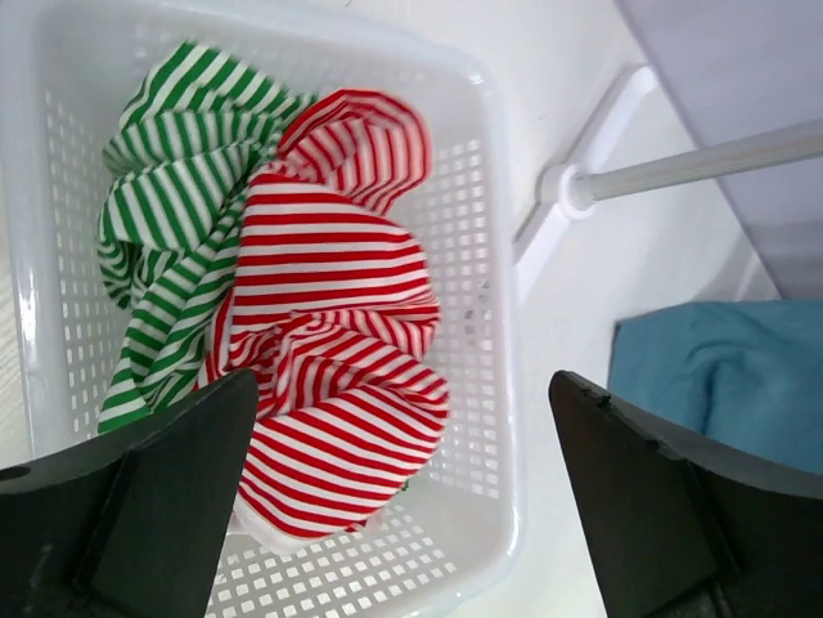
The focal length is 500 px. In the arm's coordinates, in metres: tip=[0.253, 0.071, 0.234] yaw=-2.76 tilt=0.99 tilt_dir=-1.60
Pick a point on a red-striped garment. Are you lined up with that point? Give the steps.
Red-striped garment: pixel (329, 312)
Where the gripper would land if lowered vertically: (287, 352)
Gap right in the picture ≈ 0.028 m
Gap up in the picture ≈ 0.020 m
Picture right, in the arm's axes = (cos(yaw), sin(yaw)) = (cos(-2.76), sin(-2.76)) = (-0.928, -0.372)
Picture up, in the arm's axes = (-sin(yaw), cos(yaw)) = (0.372, -0.928)
Move = gap right × picture right + gap up × picture up = 0.028 × (-0.928, -0.372) + 0.020 × (0.372, -0.928) = (-0.019, -0.029) m
New position = tip + move = (0.253, 0.071) + (-0.019, -0.029) = (0.234, 0.042) m
Length of the move = √((-0.019)² + (-0.029)²) = 0.035 m
Lined up (within 0.02 m)? 0.035 ≥ 0.02, so no
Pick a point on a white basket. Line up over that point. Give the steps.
White basket: pixel (75, 57)
Where the gripper would land if lowered vertically: (287, 352)
Gap right in the picture ≈ -0.093 m
Gap up in the picture ≈ 0.133 m
Picture right, in the arm's axes = (cos(yaw), sin(yaw)) = (cos(-2.76), sin(-2.76)) = (-0.928, -0.372)
Picture up, in the arm's axes = (-sin(yaw), cos(yaw)) = (0.372, -0.928)
Move = gap right × picture right + gap up × picture up = -0.093 × (-0.928, -0.372) + 0.133 × (0.372, -0.928) = (0.136, -0.089) m
New position = tip + move = (0.253, 0.071) + (0.136, -0.089) = (0.389, -0.018) m
Length of the move = √(0.136² + (-0.089)²) = 0.163 m
Already lined up (within 0.02 m)? 0.163 ≥ 0.02, so no
